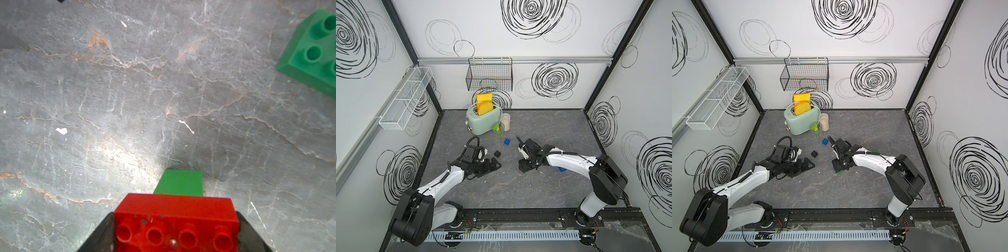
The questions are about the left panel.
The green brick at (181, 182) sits 12 cm from the camera.
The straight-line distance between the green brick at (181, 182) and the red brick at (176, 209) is 3 cm.
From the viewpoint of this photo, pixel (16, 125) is 17 cm away.
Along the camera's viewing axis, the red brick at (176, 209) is 9 cm out.
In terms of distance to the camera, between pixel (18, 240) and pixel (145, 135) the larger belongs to pixel (18, 240).
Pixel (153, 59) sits 13 cm from the camera.
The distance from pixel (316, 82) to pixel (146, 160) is 13 cm.
